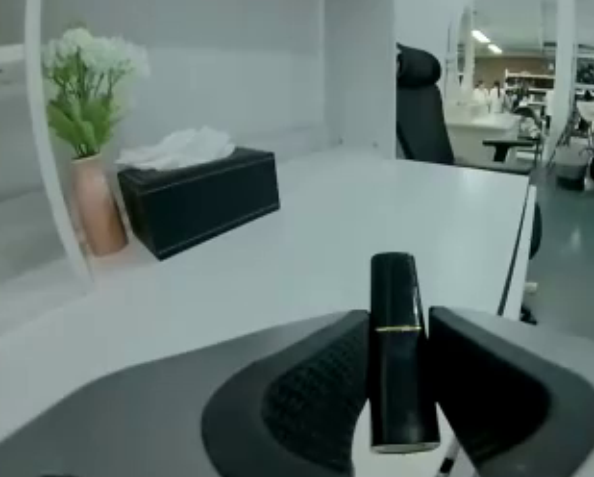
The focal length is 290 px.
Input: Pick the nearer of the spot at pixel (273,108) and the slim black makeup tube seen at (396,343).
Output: the slim black makeup tube seen at (396,343)
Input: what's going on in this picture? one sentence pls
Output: A gripper is holding a small black tube with a gold band over a white desk, with a tissue box and a vase of white flowers on the left and an office behind.
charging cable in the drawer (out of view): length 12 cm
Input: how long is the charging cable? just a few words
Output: 12 cm long
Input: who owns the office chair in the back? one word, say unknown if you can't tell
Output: Unknown
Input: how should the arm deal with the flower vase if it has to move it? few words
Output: Grip the body gently, keep it upright
